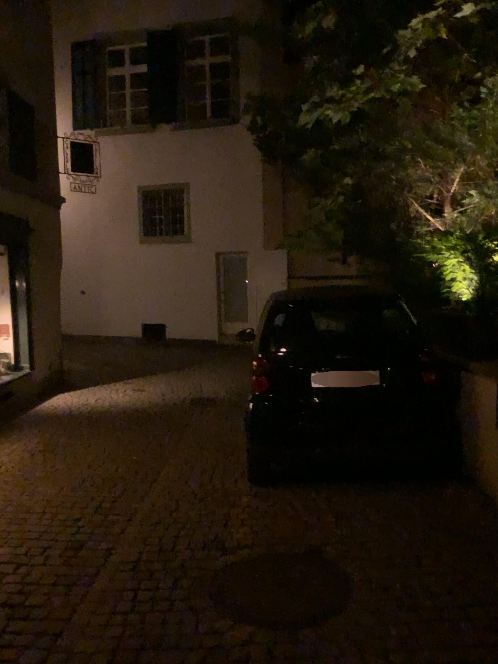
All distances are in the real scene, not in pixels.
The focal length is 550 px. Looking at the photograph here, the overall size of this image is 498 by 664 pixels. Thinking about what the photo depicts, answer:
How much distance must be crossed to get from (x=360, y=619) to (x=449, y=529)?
1101 mm

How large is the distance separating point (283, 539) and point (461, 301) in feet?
8.12

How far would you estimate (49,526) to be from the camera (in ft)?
12.0

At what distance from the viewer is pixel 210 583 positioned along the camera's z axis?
2918mm

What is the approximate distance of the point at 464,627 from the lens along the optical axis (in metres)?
2.44

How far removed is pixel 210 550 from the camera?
3295mm

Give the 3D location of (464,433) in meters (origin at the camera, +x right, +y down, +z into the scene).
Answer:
(1.70, 0.85, 4.34)

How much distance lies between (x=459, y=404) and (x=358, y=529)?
158 centimetres

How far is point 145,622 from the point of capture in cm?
261

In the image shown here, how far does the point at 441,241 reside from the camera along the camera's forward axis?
4.51 meters

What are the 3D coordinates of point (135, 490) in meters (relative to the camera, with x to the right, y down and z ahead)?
(-0.88, 1.29, 4.30)

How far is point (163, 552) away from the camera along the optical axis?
3.28 m

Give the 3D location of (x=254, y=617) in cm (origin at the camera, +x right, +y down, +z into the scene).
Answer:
(3, 138, 260)

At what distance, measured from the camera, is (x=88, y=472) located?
4.70 m

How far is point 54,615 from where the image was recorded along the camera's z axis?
2695 mm
